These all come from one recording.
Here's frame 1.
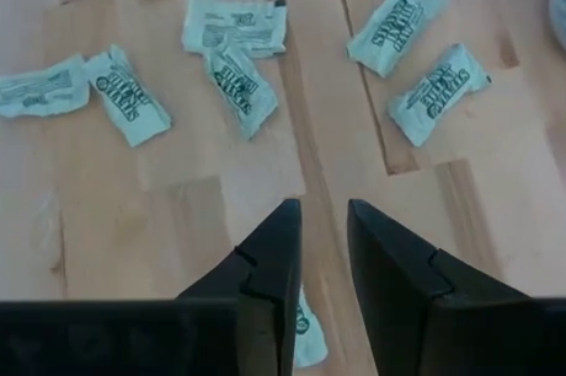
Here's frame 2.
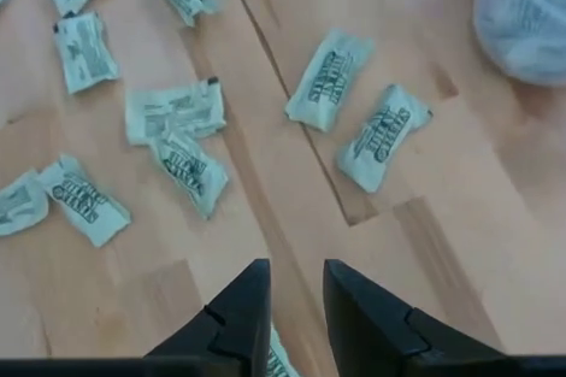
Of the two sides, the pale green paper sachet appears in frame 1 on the left.
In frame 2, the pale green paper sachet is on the left.
